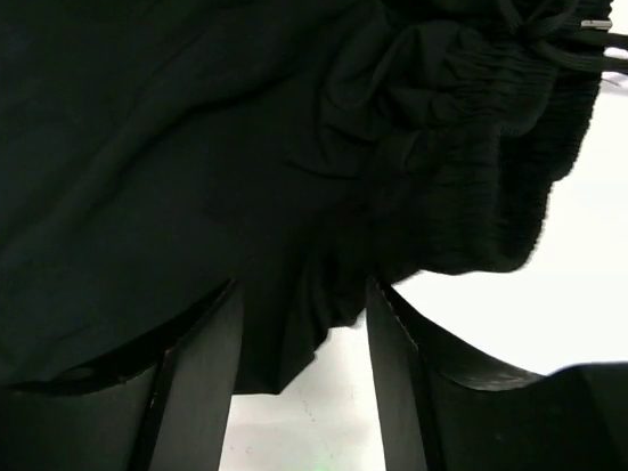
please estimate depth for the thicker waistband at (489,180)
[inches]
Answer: 6.8
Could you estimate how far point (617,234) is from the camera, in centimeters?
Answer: 23.1
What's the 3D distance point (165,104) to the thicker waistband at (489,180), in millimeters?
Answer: 143
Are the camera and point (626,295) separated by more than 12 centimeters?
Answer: Yes
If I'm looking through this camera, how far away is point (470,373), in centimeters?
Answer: 7.1
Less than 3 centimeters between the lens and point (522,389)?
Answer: No
